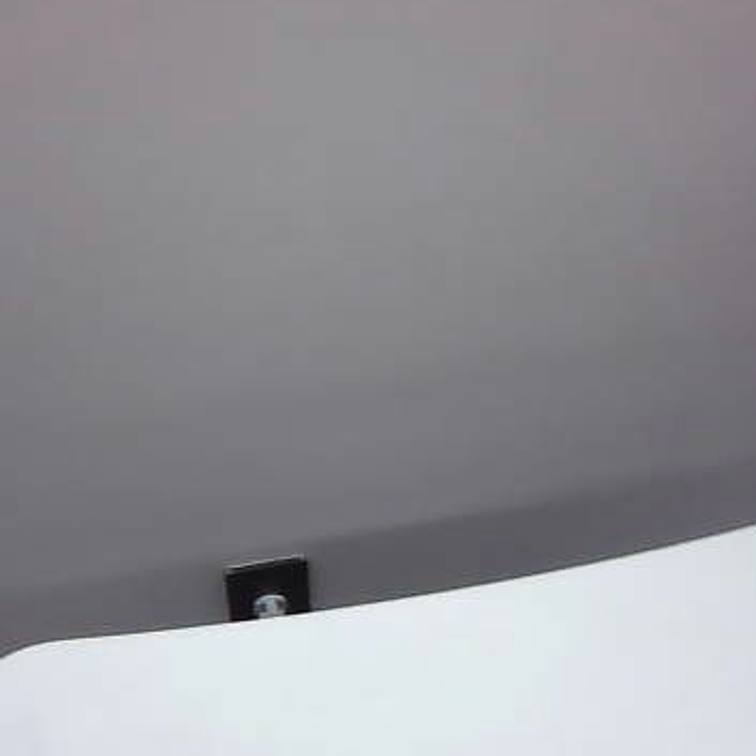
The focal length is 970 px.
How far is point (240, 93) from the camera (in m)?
0.716
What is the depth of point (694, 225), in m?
0.875
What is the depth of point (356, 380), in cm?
89.0
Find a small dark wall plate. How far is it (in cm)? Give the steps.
Location: (283, 577)
Opposite edges: (228, 593), (307, 583)
Apparent size = √((307 − 228)² + (593 − 583)²) = 80 px
Actual size ≈ 8.3 cm
Depth = focal length × actual size ÷ apparent size = 970 × 8.3 ÷ 80 = 100.6 cm
